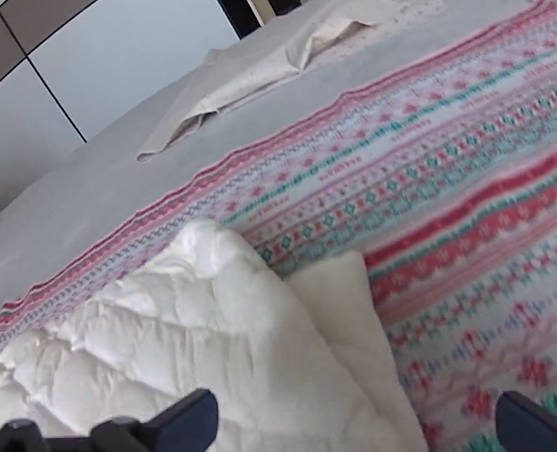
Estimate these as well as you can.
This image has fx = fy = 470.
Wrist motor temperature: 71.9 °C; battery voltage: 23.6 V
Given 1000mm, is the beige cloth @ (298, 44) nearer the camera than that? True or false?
true
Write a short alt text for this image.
Quilted and patterned bedding seen up close from a gripper camera.
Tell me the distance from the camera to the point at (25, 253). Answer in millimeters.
~825mm
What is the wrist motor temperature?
71.9 °C
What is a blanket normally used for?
Keeping warm, especially in bed
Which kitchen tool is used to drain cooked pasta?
A colander
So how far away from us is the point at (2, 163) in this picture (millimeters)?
~2140mm
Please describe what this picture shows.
A cream quilted piece of fabric lies on a grey surface covered with red, green and white patterned fabric, with a beige cloth and pale panels behind it.
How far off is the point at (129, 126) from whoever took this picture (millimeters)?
~1150mm
